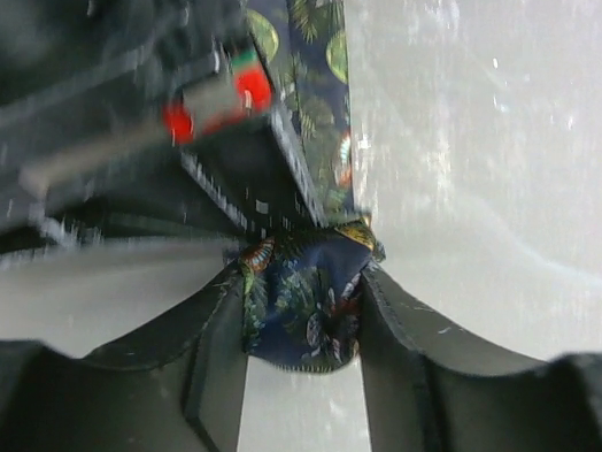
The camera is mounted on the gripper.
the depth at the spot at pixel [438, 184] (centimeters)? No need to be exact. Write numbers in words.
seventeen centimetres
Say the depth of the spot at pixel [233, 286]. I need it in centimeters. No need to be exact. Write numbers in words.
eleven centimetres
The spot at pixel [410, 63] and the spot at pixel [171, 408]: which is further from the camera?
the spot at pixel [410, 63]
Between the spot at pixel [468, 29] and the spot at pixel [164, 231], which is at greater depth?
the spot at pixel [468, 29]
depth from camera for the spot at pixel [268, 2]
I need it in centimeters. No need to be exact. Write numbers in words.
fifteen centimetres
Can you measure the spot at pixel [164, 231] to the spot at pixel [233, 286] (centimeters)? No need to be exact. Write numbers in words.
three centimetres
